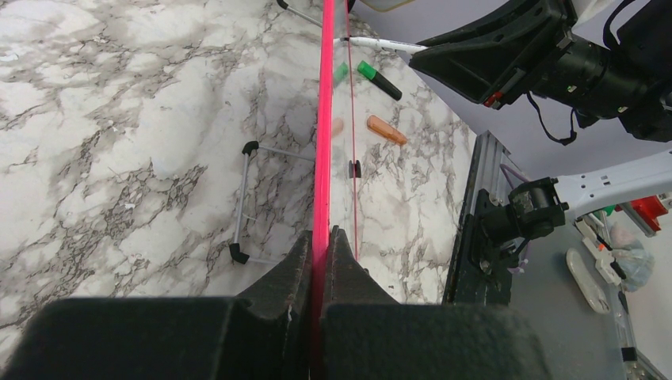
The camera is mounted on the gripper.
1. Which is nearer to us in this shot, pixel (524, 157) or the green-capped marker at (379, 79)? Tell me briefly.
The closer one is the green-capped marker at (379, 79).
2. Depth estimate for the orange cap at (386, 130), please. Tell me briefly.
About 0.60 meters from the camera.
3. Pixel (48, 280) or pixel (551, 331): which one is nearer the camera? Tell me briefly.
Pixel (48, 280), by the look of it.
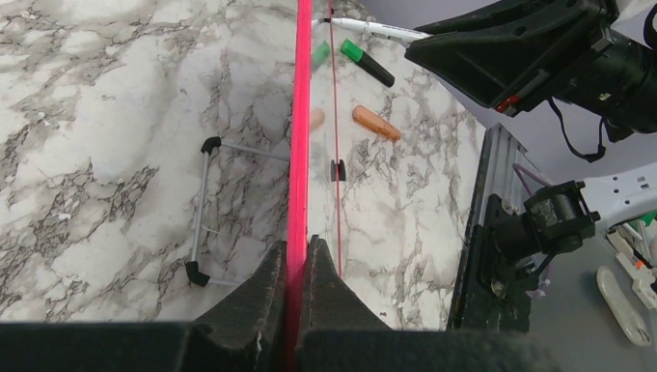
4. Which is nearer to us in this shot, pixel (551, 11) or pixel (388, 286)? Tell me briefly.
The closer one is pixel (551, 11).
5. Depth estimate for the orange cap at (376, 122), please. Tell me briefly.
About 0.61 meters from the camera.
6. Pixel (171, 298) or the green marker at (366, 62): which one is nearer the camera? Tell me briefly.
Pixel (171, 298), by the look of it.
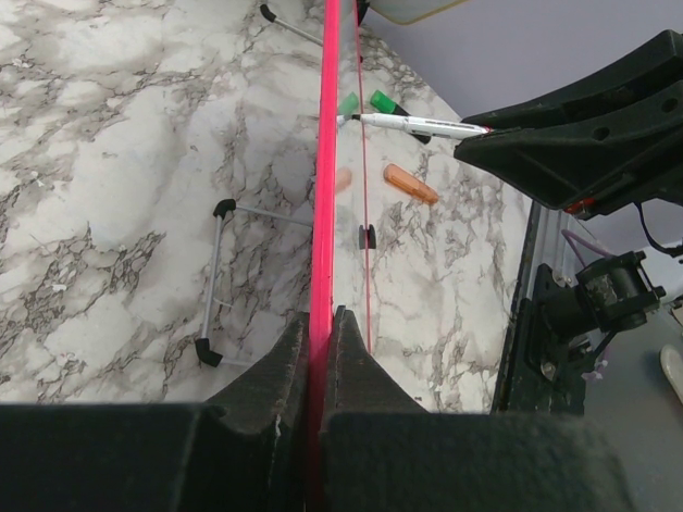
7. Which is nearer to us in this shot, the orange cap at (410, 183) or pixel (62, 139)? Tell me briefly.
The closer one is pixel (62, 139).
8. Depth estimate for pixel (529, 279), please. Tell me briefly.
About 0.67 meters from the camera.
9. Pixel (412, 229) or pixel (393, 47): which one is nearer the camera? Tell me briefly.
Pixel (412, 229), by the look of it.
